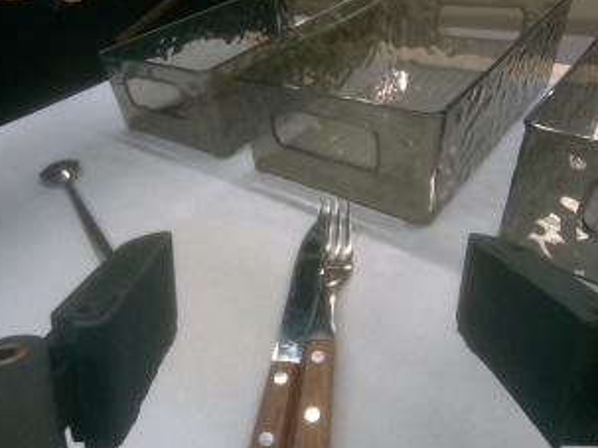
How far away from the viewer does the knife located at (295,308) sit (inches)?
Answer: 8.7
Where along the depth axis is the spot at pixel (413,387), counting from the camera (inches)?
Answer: 7.6
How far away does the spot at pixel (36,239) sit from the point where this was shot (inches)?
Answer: 12.1
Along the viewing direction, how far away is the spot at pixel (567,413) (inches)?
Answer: 2.8
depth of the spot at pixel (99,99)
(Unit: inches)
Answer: 20.1
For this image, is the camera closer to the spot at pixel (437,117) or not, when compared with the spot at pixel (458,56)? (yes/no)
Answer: yes
